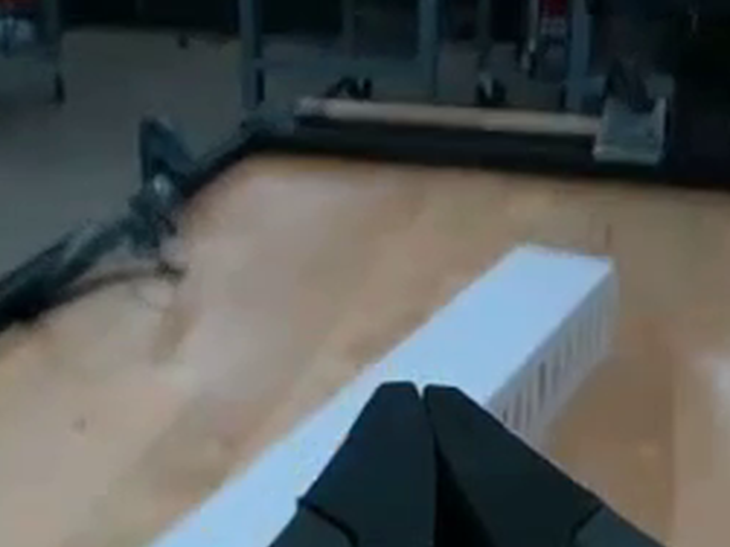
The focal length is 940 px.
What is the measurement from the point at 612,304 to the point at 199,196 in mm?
346

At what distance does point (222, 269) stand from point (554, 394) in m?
0.24

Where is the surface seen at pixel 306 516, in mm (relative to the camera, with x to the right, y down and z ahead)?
(-5, 19, 74)

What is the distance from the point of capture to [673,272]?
57.4cm

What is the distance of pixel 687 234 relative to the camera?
0.63 metres

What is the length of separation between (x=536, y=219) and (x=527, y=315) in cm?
26.0

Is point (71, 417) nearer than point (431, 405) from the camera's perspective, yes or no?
No

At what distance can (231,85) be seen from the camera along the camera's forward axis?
4.04 m

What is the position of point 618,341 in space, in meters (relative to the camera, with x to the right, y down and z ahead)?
(0.132, 0.036, 0.496)

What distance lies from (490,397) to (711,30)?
1.440ft

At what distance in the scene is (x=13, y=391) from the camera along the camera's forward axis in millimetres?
450

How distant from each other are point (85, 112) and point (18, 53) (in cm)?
94.1

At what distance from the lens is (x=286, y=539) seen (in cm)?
7.0

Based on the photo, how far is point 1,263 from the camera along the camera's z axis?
7.966 feet

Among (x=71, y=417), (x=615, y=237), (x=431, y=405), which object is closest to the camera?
(x=431, y=405)

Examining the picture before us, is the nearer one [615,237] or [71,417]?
[71,417]

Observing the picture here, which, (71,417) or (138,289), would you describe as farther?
(138,289)

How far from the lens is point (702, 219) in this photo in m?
0.66

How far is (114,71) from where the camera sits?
4.38 m

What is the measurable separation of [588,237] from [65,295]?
0.33 m

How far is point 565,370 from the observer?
42.4cm

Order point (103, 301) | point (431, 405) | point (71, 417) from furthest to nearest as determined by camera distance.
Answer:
point (103, 301), point (71, 417), point (431, 405)

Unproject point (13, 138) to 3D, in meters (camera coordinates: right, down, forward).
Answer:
(-1.303, -0.501, 3.449)
